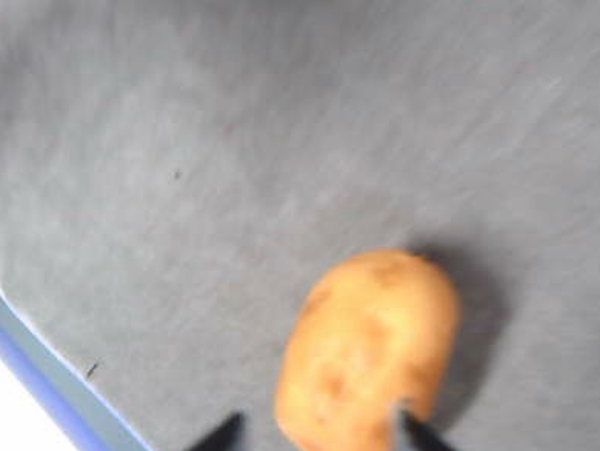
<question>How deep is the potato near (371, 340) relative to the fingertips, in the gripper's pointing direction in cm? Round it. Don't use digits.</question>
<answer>Eleven centimetres</answer>
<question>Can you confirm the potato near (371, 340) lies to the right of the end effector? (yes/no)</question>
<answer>Yes</answer>
